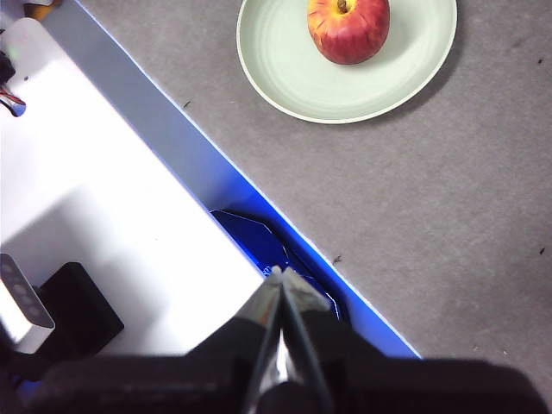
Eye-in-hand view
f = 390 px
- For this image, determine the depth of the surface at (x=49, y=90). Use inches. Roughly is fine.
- Roughly 17 inches.
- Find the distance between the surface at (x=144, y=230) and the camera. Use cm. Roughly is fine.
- Roughly 38 centimeters.
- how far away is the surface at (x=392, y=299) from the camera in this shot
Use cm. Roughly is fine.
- Roughly 33 centimeters.
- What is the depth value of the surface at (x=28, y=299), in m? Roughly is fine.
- Roughly 0.33 meters.
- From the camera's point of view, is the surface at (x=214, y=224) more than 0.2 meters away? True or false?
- True.
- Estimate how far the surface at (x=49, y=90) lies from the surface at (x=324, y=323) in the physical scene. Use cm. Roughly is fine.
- Roughly 46 centimeters.
